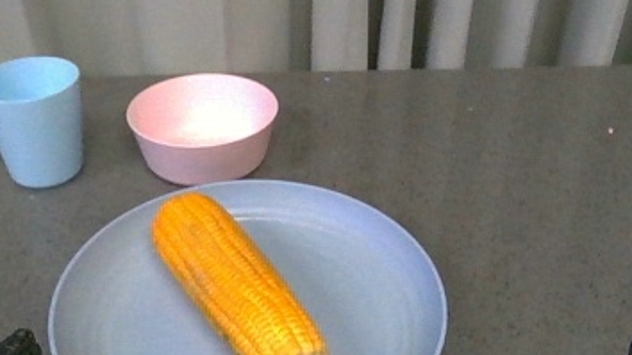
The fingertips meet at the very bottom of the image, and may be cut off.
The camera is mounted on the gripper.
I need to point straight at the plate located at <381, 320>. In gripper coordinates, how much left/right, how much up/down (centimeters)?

5.4 centimeters right and 20.8 centimeters down

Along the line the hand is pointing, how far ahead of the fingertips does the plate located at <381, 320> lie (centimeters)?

Approx. 24.8 centimeters

